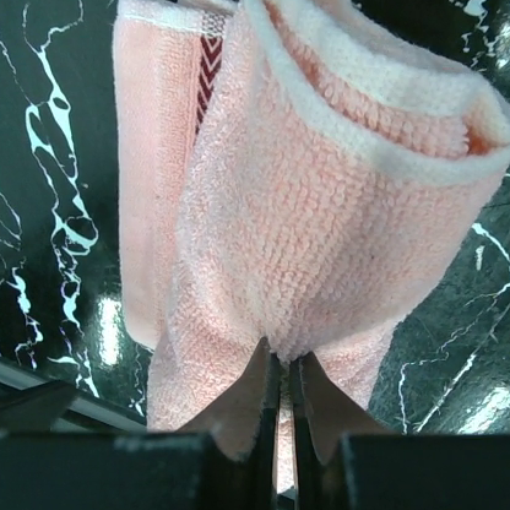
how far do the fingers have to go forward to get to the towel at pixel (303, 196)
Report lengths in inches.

About 0.5 inches.

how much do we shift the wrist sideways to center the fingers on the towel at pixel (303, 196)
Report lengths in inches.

Right 0.2 inches.

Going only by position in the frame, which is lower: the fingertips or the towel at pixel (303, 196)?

The fingertips.

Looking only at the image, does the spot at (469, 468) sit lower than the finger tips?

Yes.

